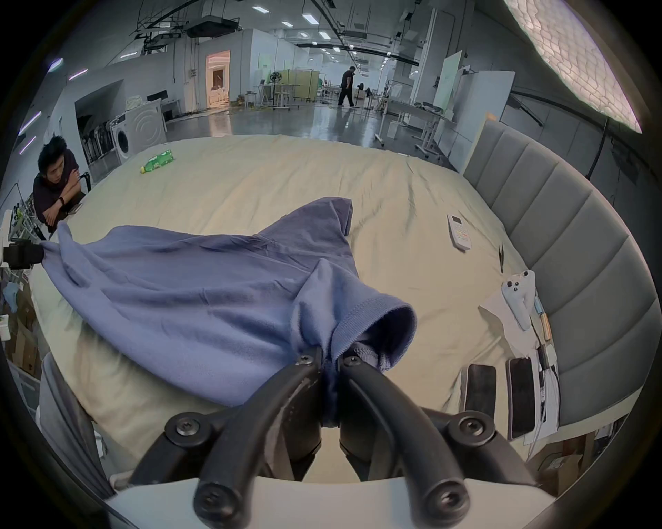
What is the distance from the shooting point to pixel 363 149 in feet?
2.50

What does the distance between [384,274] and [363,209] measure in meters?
0.19

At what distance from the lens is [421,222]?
0.45 meters

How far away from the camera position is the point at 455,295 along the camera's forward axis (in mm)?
321

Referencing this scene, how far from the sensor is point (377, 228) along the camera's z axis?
40.7 centimetres

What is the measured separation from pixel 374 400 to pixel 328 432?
0.19 metres

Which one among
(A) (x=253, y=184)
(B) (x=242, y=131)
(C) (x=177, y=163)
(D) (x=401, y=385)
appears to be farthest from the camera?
(B) (x=242, y=131)

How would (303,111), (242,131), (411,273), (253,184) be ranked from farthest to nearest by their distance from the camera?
(303,111)
(242,131)
(253,184)
(411,273)

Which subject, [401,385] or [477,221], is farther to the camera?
[477,221]

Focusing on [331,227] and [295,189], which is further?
[295,189]

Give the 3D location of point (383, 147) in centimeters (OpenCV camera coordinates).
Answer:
(74.8, -169.0, 243.6)

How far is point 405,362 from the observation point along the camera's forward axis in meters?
0.24

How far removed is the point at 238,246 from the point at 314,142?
69.4 cm

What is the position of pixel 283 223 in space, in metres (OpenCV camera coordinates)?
(-0.081, -0.070, 0.320)

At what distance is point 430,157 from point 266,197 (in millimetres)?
3211

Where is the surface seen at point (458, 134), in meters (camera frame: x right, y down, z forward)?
(2.038, -2.086, 2.233)

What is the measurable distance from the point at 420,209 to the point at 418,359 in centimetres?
39.6

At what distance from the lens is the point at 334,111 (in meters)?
4.23

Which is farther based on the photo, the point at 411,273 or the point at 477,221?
the point at 477,221

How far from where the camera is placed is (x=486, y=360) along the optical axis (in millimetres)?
241

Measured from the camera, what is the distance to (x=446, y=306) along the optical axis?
305 mm

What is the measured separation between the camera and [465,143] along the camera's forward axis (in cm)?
204.6

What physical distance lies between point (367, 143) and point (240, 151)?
247.4cm
